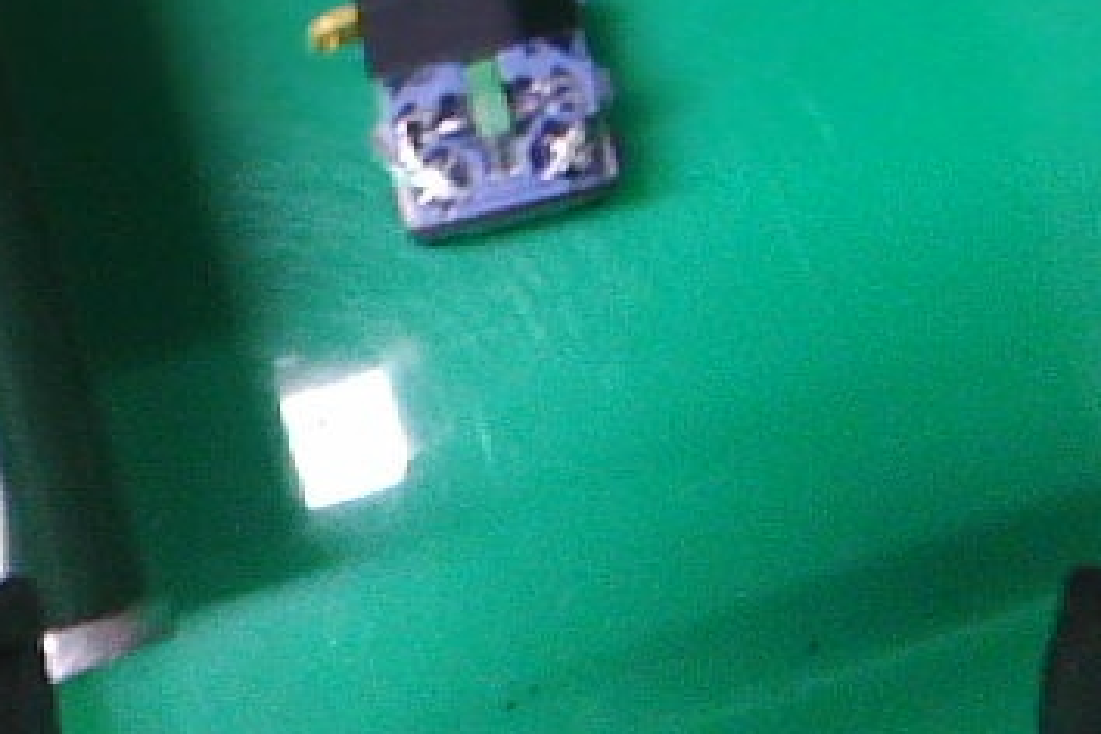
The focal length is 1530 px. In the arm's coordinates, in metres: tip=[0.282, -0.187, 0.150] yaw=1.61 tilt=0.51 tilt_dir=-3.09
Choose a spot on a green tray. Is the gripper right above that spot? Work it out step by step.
Green tray: at (1074, 29)
Where the gripper would land: (592, 591)
Offset right in the picture ≈ 0.085 m
Offset up in the picture ≈ 0.092 m
Picture right, in the arm's axes = (cos(yaw), sin(yaw)) = (cos(1.61), sin(1.61)) = (-0.039, 0.999)
Picture up, in the arm's axes = (-sin(yaw), cos(yaw)) = (-0.999, -0.039)
Move = offset right · picture right + offset up · picture up = 0.085 · (-0.039, 0.999) + 0.092 · (-0.999, -0.039) = (-0.095, 0.081) m
New position = tip + move = (0.282, -0.187) + (-0.095, 0.081) = (0.187, -0.106) m
Length of the move = √((-0.095)² + 0.081²) = 0.125 m
Lined up (within 0.02 m)? 0.125 ≥ 0.02, so no
